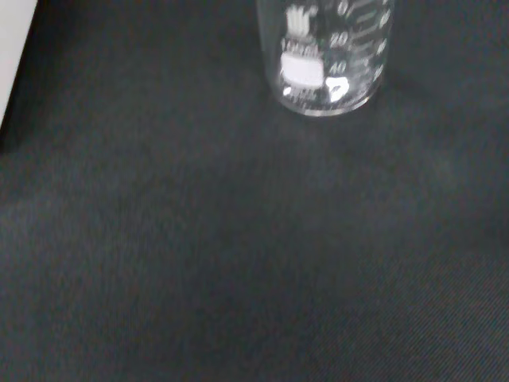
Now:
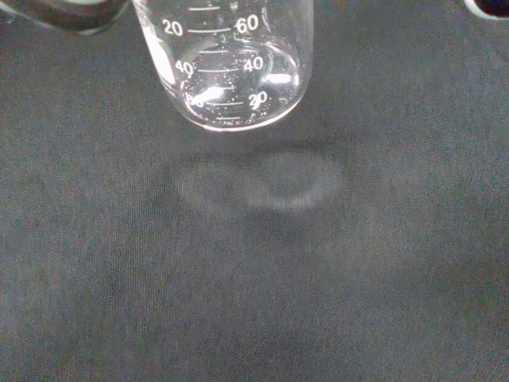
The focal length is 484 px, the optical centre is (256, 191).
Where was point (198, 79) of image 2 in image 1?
moved
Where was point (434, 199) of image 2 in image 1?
out of view
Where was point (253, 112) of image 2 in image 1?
moved
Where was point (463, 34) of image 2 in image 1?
out of view
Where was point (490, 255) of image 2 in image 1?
out of view
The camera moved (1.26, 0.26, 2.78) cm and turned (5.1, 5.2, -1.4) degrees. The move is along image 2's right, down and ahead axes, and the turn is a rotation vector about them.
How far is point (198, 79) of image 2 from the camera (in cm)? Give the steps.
Same point in image 1: it moved, so can't triangulate
Depth: about 16.1 cm
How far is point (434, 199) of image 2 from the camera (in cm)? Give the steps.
Same point in image 1: out of view, so can't triangulate
Depth: about 16.9 cm
